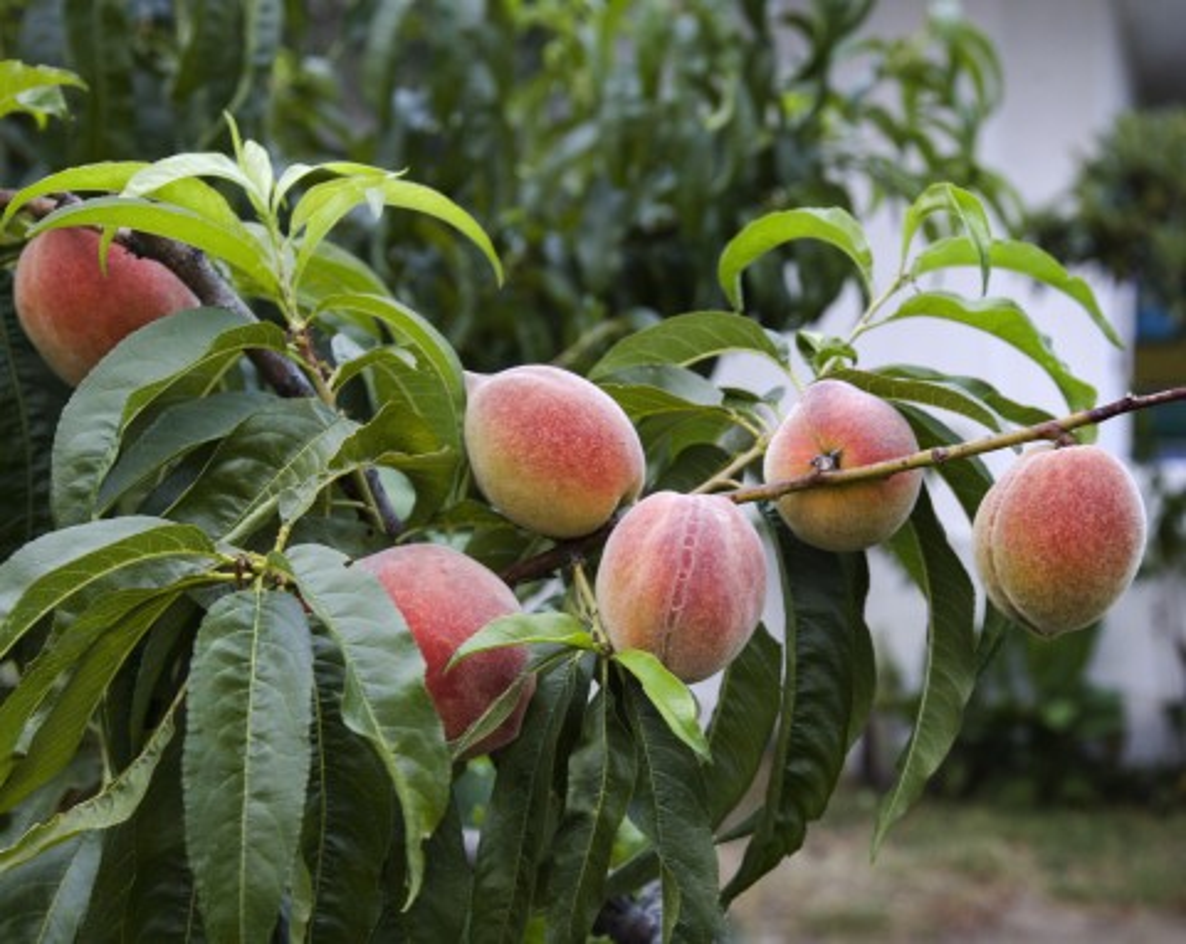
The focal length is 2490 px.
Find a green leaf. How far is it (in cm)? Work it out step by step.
Pixel: (806, 698)
Opposite edges: (742, 890), (826, 554)
Size in pixels = sqrt((826 - 742)**2 + (890 - 554)**2) = 346 px
Real size ~ 12.0 cm
Depth = focal length * real size / size in pixels = 2490 * 12.0 / 346 = 86.4 cm
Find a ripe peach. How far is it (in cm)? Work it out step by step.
Pixel: (448, 623)
Opposite edges: (413, 544), (505, 742)
Size in pixels = sqrt((505 - 413)**2 + (742 - 544)**2) = 218 px
Real size ~ 6.9 cm
Depth = focal length * real size / size in pixels = 2490 * 6.9 / 218 = 78.8 cm
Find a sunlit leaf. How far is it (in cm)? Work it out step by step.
Pixel: (940, 658)
Opposite edges: (875, 851), (925, 490)
Size in pixels = sqrt((925 - 875)**2 + (851 - 490)**2) = 364 px
Real size ~ 12.9 cm
Depth = focal length * real size / size in pixels = 2490 * 12.9 / 364 = 88.2 cm
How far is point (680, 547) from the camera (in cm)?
78.8
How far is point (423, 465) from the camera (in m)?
0.827
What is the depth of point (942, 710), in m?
0.867
